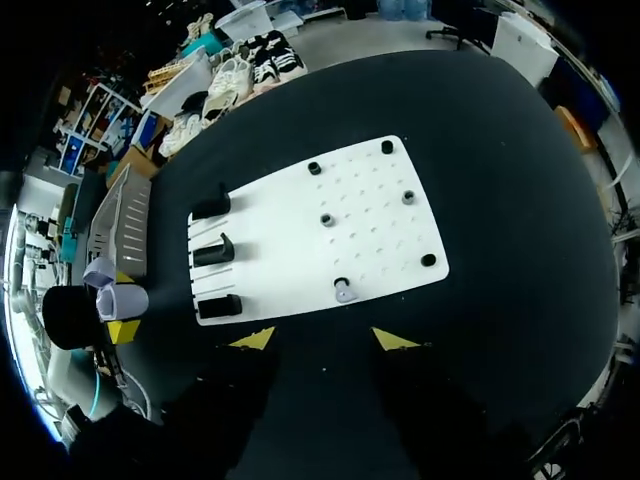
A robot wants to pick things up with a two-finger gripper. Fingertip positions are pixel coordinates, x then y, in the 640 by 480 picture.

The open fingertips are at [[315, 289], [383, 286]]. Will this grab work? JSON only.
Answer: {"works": true}

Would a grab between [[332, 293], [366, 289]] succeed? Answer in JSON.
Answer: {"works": true}

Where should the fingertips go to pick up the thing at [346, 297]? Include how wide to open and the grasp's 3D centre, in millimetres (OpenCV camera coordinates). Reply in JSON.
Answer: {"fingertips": [[342, 269], [355, 311]], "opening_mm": 39, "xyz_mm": [22, 35, 182]}

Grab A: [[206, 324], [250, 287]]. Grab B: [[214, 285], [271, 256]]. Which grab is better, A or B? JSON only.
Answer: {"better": "A", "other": "misses"}

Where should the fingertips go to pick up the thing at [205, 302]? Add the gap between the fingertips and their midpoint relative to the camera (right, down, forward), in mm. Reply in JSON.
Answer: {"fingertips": [[222, 288], [229, 325]], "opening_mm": 43, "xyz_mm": [-112, 63, 216]}

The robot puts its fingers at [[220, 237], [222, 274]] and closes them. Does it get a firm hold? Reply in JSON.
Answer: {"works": true}

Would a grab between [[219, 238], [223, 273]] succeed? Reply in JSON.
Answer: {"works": true}

